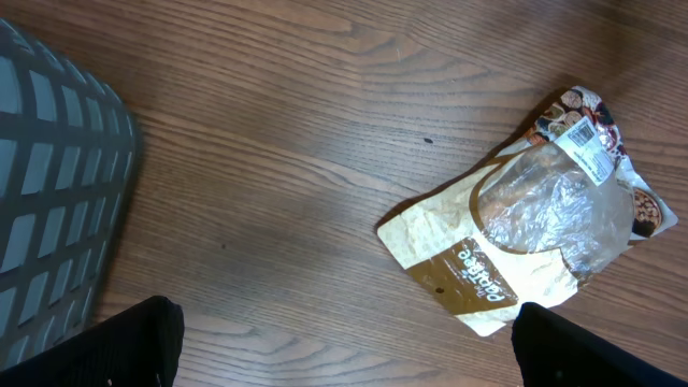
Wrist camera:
1. Would the hand remain short of the packet seen at x=502, y=242 following a 200 mm forward move along its axis? Yes or no?
No
2. For the next grasp on the small barcode seen at x=582, y=134, shift left or shift right?
Right
3. Lateral shift needed to align the end effector with the packet seen at x=502, y=242?
Right: 126 mm
